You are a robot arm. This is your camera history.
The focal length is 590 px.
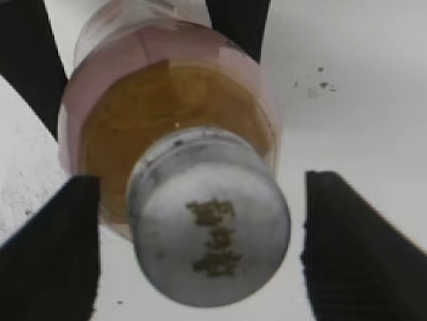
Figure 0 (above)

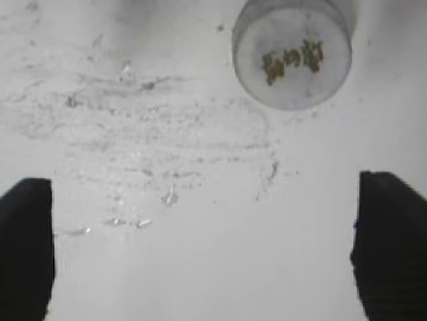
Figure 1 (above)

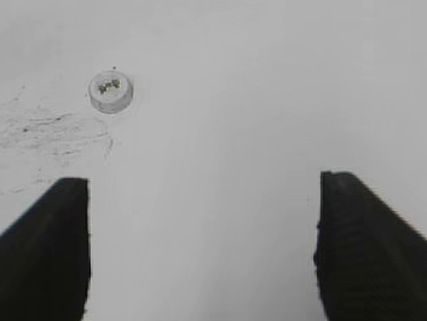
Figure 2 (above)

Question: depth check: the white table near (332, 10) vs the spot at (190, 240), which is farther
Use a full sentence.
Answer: Of the white table near (332, 10) and the spot at (190, 240), the one farther from the camera is the white table near (332, 10).

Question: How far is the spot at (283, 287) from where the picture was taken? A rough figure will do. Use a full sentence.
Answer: By my estimate, the spot at (283, 287) is 361 mm from the camera.

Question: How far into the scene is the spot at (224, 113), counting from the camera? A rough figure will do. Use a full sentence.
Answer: From the lens, the spot at (224, 113) is about 420 mm away.

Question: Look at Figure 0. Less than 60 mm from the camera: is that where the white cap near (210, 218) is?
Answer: No.

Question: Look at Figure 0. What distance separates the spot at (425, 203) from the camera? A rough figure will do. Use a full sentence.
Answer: By my estimate, the spot at (425, 203) is 377 mm from the camera.

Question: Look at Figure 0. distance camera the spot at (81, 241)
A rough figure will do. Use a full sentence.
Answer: The depth at the spot at (81, 241) is 106 mm.

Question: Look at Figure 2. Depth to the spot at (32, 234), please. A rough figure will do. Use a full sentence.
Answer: The spot at (32, 234) lies at roughly 95 mm from the camera.

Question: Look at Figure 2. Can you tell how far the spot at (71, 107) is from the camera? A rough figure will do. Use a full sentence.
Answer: The camera's distance to the spot at (71, 107) comes out to 425 mm.

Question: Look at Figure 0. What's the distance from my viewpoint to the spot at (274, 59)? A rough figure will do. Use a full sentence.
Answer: Looking through the camera, the spot at (274, 59) is about 330 mm away.

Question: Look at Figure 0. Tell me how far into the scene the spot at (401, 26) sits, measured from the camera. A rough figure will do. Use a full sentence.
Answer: The picture puts the spot at (401, 26) at a depth of 336 mm.

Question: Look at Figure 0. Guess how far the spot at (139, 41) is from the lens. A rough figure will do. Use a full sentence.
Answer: From where the picture was taken, the spot at (139, 41) is about 157 mm away.

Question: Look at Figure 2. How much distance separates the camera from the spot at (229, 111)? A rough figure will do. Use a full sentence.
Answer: The spot at (229, 111) appears at a camera distance of 421 mm.

